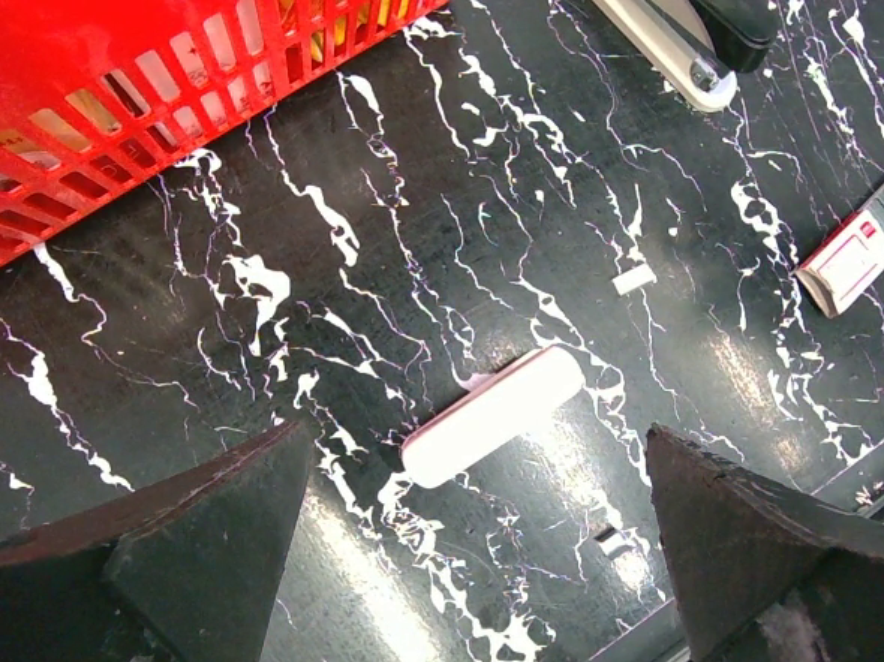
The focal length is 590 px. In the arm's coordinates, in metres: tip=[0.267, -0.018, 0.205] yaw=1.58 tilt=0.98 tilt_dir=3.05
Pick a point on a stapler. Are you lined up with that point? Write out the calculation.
Stapler: pixel (697, 41)
Where the gripper would land if lowered straight down: (427, 433)
Error right in the image ≈ 0.159 m
Error up in the image ≈ 0.242 m
Image right, in the arm's axes = (cos(yaw), sin(yaw)) = (cos(1.58), sin(1.58)) = (-0.009, 1.000)
Image up, in the arm's axes = (-sin(yaw), cos(yaw)) = (-1.000, -0.009)
Move = error right · image right + error up · image up = 0.159 · (-0.009, 1.000) + 0.242 · (-1.000, -0.009) = (-0.243, 0.157) m
Goal = tip + move = (0.267, -0.018) + (-0.243, 0.157) = (0.024, 0.139) m
Distance to move = √((-0.243)² + 0.157²) = 0.289 m
Lined up (within 0.02 m)? 0.289 ≥ 0.02, so no
